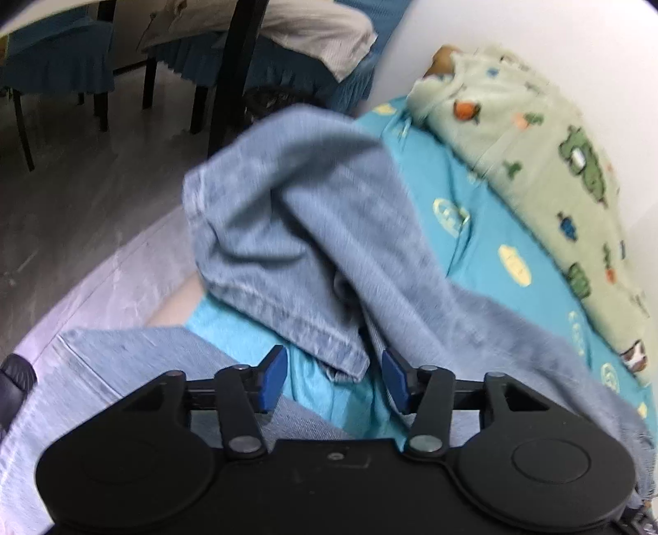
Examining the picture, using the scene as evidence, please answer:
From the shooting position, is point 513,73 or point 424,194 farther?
point 513,73

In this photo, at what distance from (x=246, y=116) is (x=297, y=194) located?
0.569m

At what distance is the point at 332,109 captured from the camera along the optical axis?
2.356ft

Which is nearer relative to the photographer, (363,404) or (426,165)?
(363,404)

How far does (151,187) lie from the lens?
0.695 metres

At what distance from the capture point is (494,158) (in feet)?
1.505

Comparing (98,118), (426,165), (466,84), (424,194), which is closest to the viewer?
(424,194)

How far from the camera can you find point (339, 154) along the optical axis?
172 mm

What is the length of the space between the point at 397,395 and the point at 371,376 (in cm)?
9.9

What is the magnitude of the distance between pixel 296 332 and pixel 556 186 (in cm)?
54.9

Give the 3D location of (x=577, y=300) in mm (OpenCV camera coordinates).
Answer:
(449, 34, 442)

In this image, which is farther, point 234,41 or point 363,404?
point 234,41

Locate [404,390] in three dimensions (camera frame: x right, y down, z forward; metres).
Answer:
(0.024, 0.039, 0.102)

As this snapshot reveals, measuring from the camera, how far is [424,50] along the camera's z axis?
80.1 centimetres

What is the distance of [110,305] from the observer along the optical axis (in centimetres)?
50.2

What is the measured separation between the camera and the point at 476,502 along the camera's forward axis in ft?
0.133

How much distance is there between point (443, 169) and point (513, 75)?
0.408m

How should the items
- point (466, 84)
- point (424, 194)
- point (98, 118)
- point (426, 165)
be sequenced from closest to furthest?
point (424, 194)
point (426, 165)
point (466, 84)
point (98, 118)

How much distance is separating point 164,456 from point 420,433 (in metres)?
0.057

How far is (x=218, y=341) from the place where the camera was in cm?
19.7

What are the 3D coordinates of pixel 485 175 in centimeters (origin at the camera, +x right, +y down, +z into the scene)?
(26.3, -18.7, 47.3)

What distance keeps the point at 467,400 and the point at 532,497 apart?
0.187 ft

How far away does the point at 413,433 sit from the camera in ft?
0.207
